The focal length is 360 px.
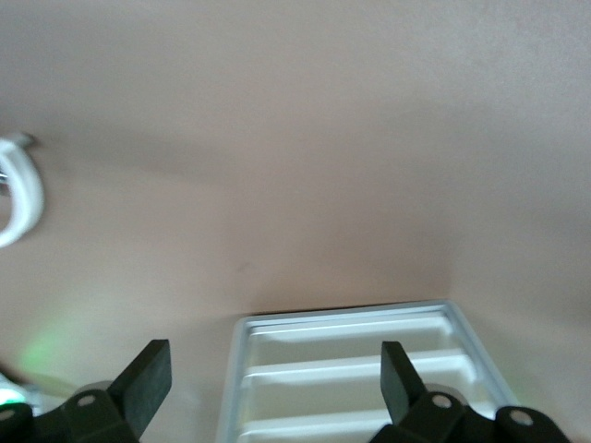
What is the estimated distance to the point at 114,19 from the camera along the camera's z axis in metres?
0.32

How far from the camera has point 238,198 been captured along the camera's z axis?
403 mm

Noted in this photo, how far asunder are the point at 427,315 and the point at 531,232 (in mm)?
162

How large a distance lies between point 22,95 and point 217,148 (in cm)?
19.2

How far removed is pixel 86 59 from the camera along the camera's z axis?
332 millimetres

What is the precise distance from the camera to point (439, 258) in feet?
1.46

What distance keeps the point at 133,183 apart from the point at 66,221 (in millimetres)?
101

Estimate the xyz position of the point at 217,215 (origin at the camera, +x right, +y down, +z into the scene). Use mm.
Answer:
(-93, -11, 412)

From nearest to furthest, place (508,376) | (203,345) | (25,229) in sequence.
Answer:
(25,229) < (203,345) < (508,376)

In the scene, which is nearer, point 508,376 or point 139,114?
point 139,114

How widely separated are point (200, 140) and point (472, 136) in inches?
11.10

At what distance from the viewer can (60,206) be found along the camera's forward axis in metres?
0.40

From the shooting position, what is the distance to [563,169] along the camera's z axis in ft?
1.27

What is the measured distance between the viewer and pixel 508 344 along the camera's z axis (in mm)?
522

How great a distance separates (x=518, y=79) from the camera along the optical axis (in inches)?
13.50

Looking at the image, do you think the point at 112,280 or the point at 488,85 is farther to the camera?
the point at 112,280

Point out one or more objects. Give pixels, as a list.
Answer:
- white ring (20, 199)

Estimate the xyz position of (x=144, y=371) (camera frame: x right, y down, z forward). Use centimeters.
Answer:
(-5.4, 5.2, 12.6)
